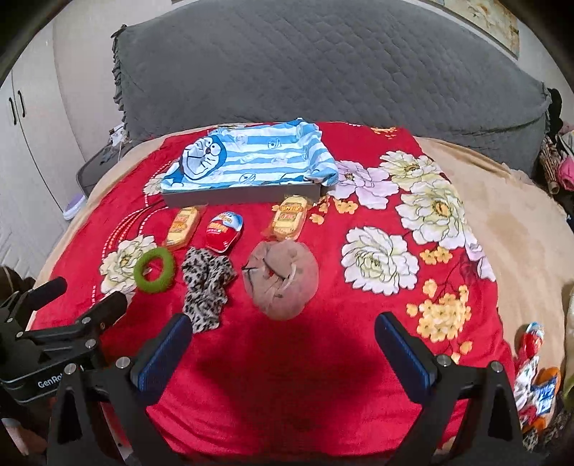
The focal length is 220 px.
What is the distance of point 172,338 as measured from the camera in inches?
3.41

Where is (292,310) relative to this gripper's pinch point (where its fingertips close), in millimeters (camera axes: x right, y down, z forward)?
(6, 26, 94)

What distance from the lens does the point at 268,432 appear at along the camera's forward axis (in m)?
0.154

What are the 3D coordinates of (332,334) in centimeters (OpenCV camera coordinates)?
(4.9, 9.0, 21.8)

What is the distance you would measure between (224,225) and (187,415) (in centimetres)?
24.5

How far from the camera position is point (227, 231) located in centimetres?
29.8

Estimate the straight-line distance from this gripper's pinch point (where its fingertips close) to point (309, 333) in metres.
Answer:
0.109

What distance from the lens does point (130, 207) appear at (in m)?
0.383

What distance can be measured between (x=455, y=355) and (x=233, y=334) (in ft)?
0.816

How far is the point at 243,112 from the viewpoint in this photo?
2.163 ft

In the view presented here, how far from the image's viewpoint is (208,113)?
2.164 feet

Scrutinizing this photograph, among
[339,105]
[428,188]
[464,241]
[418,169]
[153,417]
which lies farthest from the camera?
[339,105]

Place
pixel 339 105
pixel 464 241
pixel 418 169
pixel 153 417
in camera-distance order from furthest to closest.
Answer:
pixel 339 105, pixel 418 169, pixel 464 241, pixel 153 417

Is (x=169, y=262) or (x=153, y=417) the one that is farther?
(x=169, y=262)

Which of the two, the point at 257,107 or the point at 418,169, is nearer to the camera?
the point at 418,169

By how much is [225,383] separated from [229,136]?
52.8cm

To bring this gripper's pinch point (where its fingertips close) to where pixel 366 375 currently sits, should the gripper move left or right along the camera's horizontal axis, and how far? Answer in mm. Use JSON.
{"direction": "right", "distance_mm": 79}

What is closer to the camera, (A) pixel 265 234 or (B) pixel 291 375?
(B) pixel 291 375

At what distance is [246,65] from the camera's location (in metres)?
0.538

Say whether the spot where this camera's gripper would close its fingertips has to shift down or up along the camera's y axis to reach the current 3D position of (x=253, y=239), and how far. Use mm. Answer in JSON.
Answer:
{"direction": "up", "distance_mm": 52}

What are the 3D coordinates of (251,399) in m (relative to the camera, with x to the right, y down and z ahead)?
(-0.033, 0.145, 0.178)

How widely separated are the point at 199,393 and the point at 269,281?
143 millimetres

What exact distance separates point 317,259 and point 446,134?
0.818 m

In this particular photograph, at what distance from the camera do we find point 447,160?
48.5 centimetres

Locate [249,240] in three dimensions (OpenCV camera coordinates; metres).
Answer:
(-0.053, -0.014, 0.318)

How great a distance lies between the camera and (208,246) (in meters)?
0.302

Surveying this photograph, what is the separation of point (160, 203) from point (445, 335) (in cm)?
52.1
